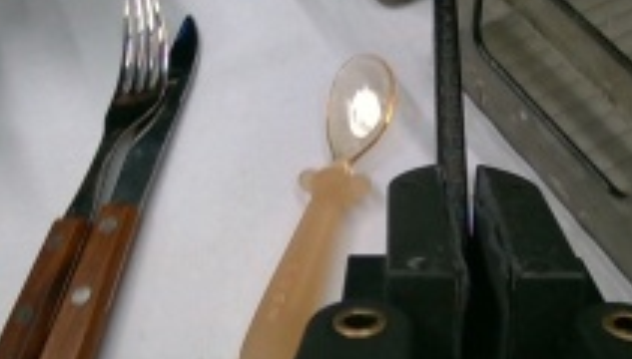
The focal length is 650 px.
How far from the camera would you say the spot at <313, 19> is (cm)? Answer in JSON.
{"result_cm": 29.7}

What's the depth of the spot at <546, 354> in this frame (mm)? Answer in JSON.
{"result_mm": 72}

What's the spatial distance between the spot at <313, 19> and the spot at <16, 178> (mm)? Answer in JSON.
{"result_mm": 138}

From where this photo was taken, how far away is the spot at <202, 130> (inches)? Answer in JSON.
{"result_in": 10.5}

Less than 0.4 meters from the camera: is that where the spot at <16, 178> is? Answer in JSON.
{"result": true}

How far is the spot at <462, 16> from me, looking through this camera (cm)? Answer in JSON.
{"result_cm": 23.0}

